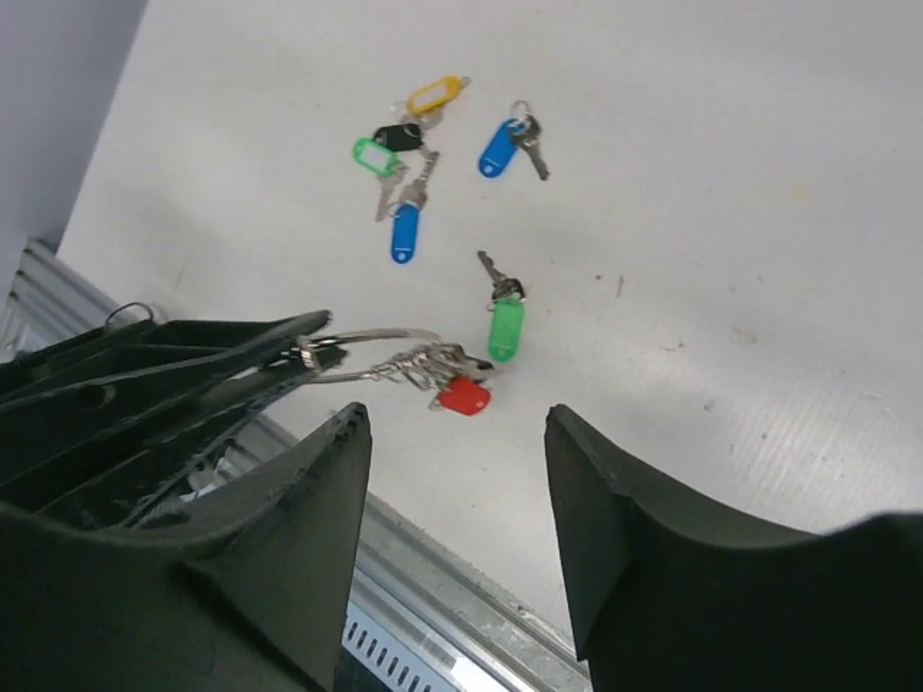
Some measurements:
Operator: Sideways move to line up with the green-tagged key at x=508, y=296, please. Give it in cm. No need to be exact.
Robot: Right by 3 centimetres.
Operator: Sideways move to line up with the yellow key at x=440, y=92, please. Give it in cm. No need to be exact.
Robot: Left by 2 centimetres.
Operator: how far is the yellow key at x=440, y=92 in front of gripper along the direction its pointing
Give it in cm. No need to be exact.
Robot: 37 centimetres.
Operator: Quick one: depth of the green-tagged key at x=508, y=296? Give it in cm. No need to be exact.
Robot: 42 centimetres.
